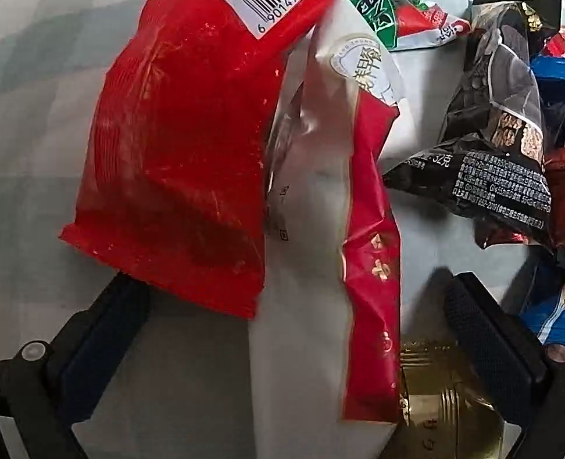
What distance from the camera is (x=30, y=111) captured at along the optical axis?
0.168 m

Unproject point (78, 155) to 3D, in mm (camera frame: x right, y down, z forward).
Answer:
(-104, -34, 159)

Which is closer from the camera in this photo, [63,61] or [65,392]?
[65,392]

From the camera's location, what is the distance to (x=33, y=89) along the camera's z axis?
0.171 meters

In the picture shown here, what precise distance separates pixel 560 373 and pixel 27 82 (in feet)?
0.918

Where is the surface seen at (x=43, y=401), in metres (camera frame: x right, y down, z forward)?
(-0.046, 0.036, 0.054)

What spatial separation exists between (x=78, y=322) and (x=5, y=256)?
10.7cm

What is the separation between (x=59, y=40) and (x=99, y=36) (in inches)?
1.37

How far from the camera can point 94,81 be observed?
0.170 m

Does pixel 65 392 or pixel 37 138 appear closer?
pixel 65 392

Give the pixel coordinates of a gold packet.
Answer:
(435, 440)

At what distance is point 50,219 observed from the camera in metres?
0.149

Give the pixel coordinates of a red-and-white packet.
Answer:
(179, 161)

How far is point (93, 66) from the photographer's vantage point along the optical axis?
0.173m

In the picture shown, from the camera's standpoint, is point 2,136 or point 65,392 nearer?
point 65,392

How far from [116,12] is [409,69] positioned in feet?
0.605

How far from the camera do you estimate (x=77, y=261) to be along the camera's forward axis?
5.58 inches

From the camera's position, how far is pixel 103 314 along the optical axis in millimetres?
88

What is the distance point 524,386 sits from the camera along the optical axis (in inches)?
2.41
